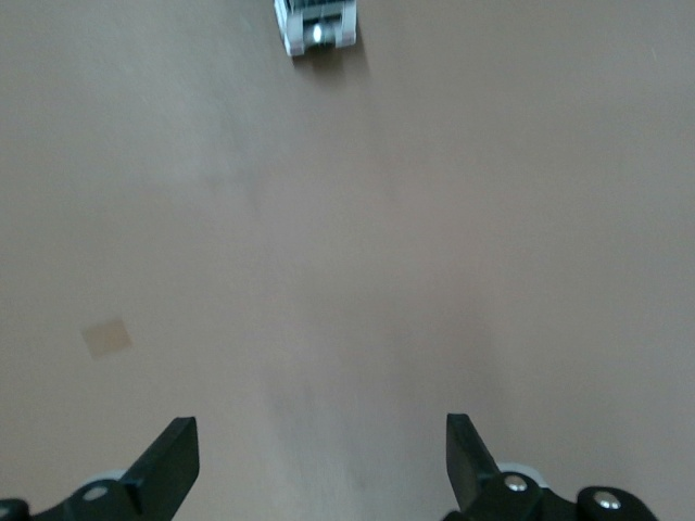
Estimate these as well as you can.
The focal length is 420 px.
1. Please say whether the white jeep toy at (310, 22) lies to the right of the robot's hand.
no
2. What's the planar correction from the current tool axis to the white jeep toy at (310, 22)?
1.8 centimetres left, 21.8 centimetres up
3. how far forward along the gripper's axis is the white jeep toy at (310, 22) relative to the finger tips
about 14.3 centimetres
